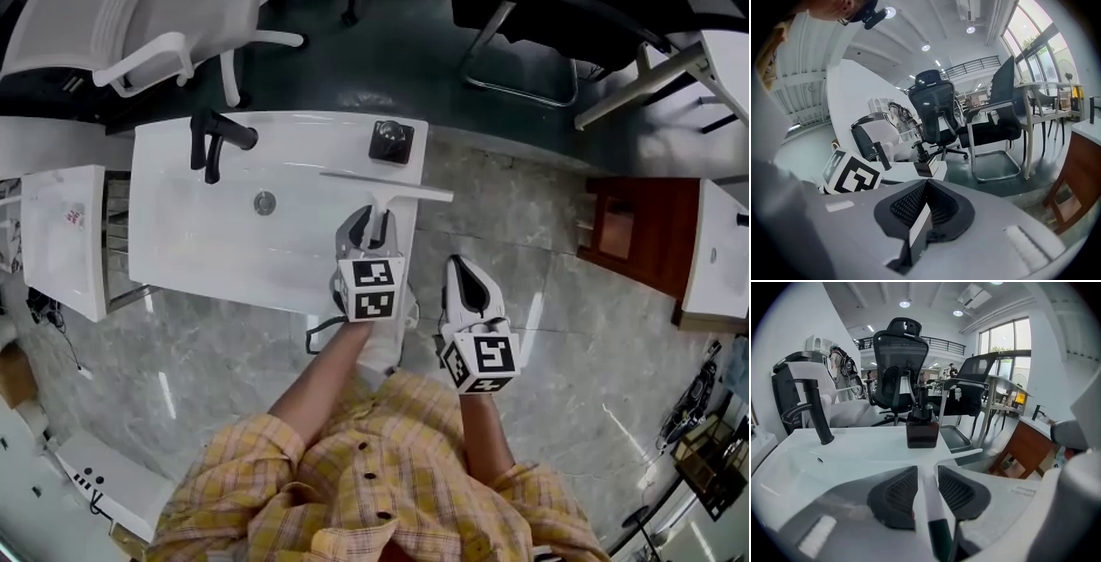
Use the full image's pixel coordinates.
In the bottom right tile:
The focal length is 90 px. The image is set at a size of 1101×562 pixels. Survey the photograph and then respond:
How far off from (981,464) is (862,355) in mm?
6983

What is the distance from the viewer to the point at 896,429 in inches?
9.55

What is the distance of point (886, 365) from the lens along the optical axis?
23.54 inches

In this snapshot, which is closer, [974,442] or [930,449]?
[930,449]

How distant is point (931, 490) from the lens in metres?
0.107

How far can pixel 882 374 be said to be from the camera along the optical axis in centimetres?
63.3

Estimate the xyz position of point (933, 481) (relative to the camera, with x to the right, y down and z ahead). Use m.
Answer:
(0.013, 0.097, 0.123)

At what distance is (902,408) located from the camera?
80.6cm

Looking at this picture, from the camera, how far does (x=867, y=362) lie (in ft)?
14.078

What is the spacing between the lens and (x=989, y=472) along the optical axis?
889 mm

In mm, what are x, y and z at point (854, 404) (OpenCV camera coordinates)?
(-609, -149, 601)

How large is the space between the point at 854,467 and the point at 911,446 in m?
0.122

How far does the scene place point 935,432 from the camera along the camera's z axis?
0.550 ft

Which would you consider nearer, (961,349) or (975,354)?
(975,354)

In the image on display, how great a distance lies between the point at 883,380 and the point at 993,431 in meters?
1.687

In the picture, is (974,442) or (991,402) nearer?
(991,402)

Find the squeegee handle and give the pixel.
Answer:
(934, 505)

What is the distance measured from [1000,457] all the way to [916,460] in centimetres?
110.8
